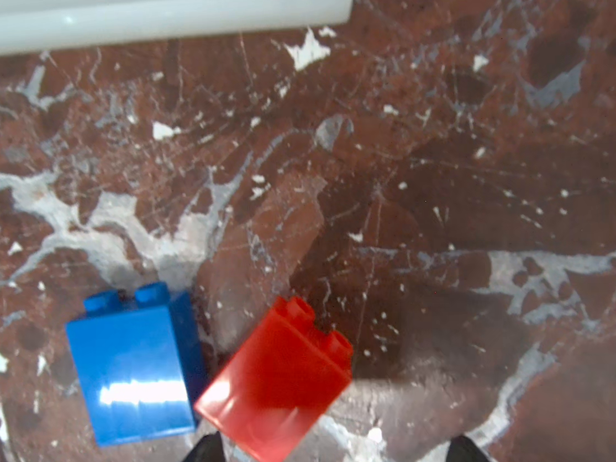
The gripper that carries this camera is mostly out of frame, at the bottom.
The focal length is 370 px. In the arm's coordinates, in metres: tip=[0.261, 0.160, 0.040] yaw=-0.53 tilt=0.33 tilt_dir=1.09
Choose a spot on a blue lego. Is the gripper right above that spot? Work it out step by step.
Blue lego: pixel (135, 343)
Where the gripper would land: (335, 408)
Offset right in the image ~ -0.059 m
Offset up in the image ~ 0.018 m
Image right, in the arm's axes = (cos(yaw), sin(yaw)) = (cos(-0.53), sin(-0.53)) = (0.863, -0.506)
Image up, in the arm's axes = (-sin(yaw), cos(yaw)) = (0.506, 0.863)
Move = offset right * image right + offset up * image up = -0.059 * (0.863, -0.506) + 0.018 * (0.506, 0.863) = (-0.042, 0.045) m
Goal = tip + move = (0.261, 0.160) + (-0.042, 0.045) = (0.219, 0.205) m
Length of the move = sqrt((-0.042)**2 + 0.045**2) = 0.062 m
Lined up (within 0.02 m)? 0.062 >= 0.02, so no
